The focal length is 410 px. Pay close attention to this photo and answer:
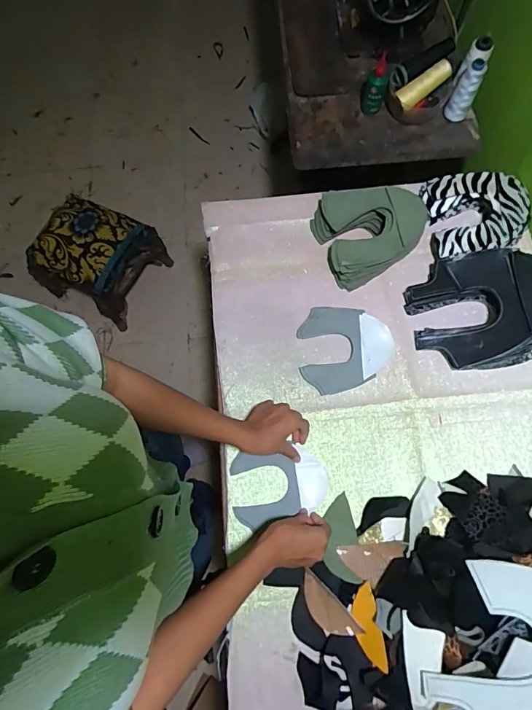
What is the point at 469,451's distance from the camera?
2.179 ft

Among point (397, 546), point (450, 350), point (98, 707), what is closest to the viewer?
point (98, 707)

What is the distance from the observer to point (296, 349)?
726 millimetres

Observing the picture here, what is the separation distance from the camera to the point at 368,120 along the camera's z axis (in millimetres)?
881

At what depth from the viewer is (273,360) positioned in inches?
28.49

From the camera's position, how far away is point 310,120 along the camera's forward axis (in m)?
0.874

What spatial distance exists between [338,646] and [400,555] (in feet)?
0.520

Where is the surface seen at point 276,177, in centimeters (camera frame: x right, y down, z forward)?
(4.5, -76.0, 174.4)

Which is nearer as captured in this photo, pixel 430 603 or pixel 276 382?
pixel 430 603

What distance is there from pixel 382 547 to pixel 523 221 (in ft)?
1.987

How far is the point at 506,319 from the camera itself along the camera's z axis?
26.25 inches

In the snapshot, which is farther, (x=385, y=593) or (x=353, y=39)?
(x=353, y=39)

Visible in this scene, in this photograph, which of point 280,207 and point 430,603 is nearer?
point 430,603

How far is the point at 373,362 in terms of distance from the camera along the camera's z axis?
699 millimetres

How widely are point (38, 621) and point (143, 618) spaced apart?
0.079m

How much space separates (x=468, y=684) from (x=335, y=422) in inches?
14.61

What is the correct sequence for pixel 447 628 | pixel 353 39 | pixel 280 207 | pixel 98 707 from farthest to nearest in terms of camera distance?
pixel 353 39
pixel 280 207
pixel 447 628
pixel 98 707

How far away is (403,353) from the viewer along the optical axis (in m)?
0.714

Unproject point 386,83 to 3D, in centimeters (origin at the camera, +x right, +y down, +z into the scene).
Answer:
(24.7, -55.6, 83.3)

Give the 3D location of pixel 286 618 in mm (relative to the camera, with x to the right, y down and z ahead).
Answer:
(30, 393, 607)

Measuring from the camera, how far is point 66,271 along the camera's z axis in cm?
127.2

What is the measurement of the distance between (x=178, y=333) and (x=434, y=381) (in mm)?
1087

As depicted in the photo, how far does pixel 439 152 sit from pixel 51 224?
3.684 feet
